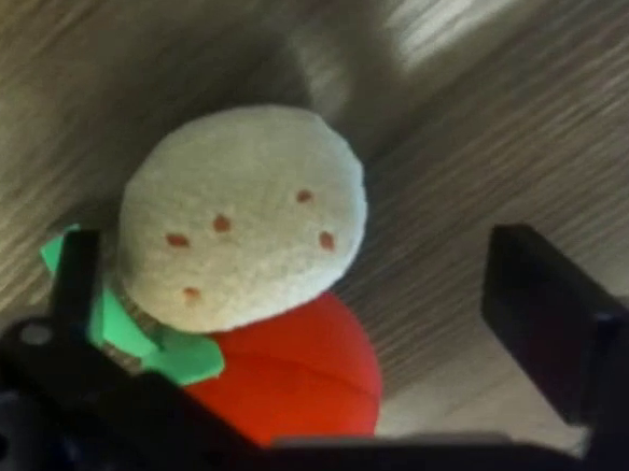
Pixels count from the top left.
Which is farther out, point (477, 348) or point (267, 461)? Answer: point (477, 348)
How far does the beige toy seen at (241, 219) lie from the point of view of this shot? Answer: 138 mm
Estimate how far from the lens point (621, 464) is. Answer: 91 mm
